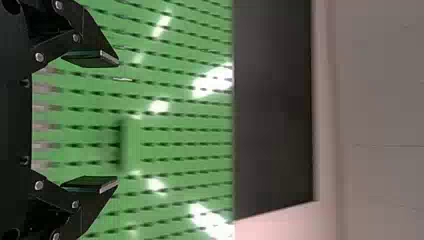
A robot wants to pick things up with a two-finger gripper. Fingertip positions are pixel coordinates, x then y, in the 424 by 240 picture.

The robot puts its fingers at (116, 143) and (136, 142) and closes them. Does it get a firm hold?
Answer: Yes

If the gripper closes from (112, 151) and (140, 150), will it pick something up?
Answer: Yes

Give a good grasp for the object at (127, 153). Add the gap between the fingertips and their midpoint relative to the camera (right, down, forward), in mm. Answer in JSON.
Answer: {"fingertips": [[117, 145], [135, 144]], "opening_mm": 48, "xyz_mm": [-244, 64, 608]}

